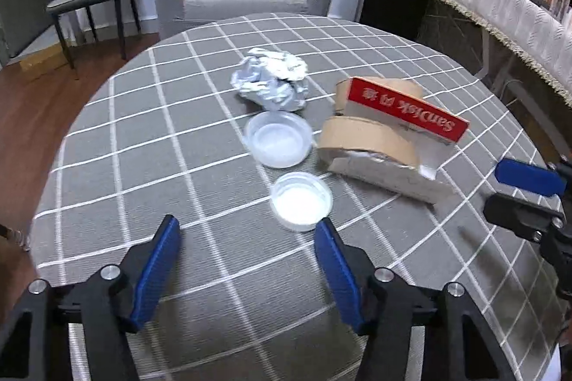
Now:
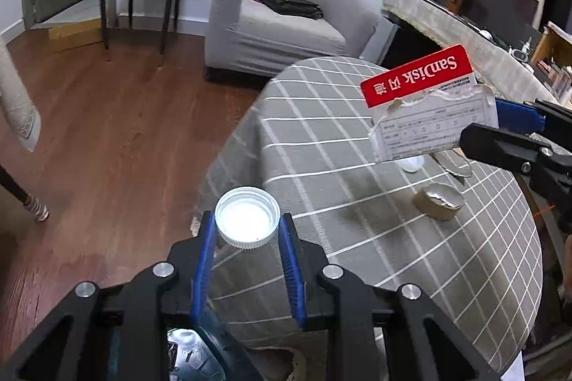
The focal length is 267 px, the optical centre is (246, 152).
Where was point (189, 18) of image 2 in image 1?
[149, 16]
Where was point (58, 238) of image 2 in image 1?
hidden
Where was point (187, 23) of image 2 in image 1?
[150, 22]
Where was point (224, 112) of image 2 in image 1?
hidden
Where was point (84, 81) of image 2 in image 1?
[55, 105]
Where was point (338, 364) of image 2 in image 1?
on the gripper
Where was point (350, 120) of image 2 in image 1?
[194, 102]
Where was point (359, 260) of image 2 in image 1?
hidden
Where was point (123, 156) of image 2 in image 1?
hidden
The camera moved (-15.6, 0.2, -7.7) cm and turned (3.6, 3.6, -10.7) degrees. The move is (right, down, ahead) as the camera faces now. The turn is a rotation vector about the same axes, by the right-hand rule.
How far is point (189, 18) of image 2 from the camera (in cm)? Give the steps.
Same point in image 1: (149, 16)
Lens distortion: too large to triangulate
Depth ≈ 151.5 cm
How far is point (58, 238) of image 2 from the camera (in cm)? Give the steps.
Same point in image 1: hidden, so can't triangulate
Depth ≈ 57.0 cm
